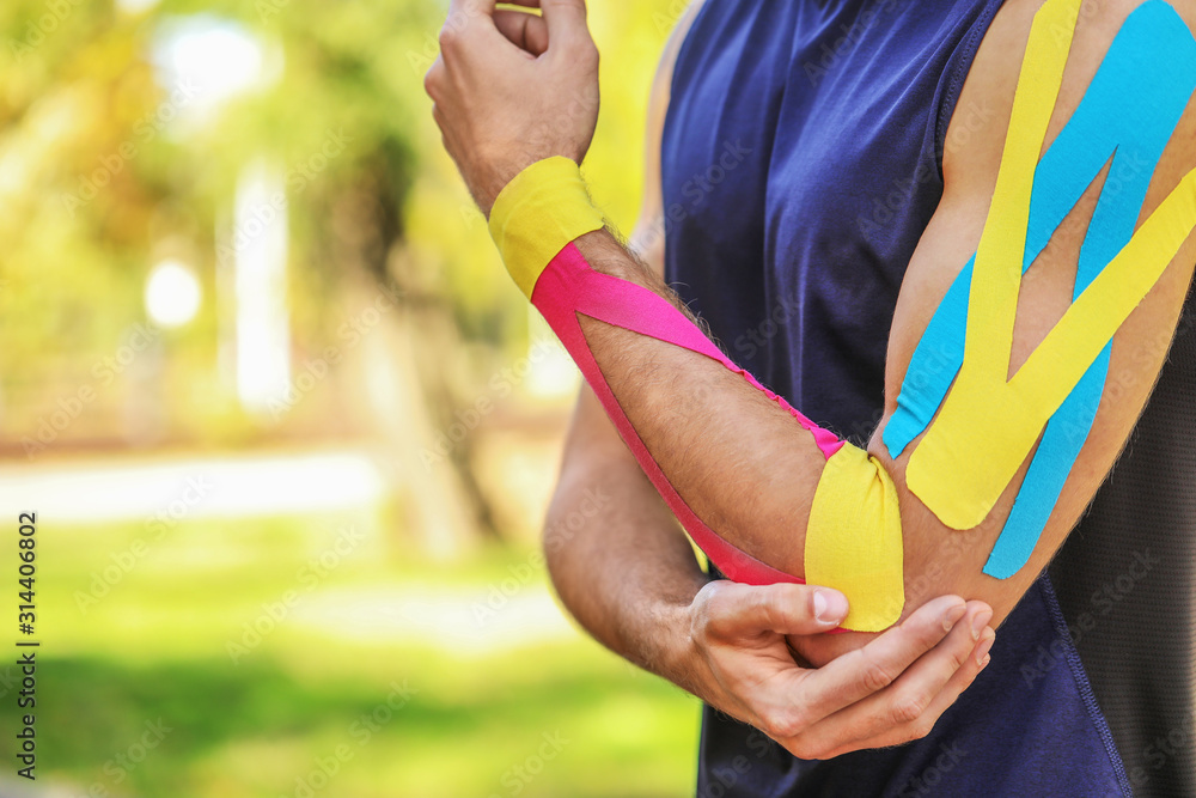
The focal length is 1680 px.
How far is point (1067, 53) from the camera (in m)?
0.733
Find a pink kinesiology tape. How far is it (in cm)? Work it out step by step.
Position in the image: (667, 328)
Edge pixels: (562, 249), (787, 582)
Size in pixels = sqrt((787 - 562)^2 + (582 - 249)^2) = 402 px
Real size: about 19.0 cm
Distance from the camera = focal length * real size / size in pixels = 1680 * 19.0 / 402 = 79.4 cm
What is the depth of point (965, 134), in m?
0.768
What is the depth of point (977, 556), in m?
0.738
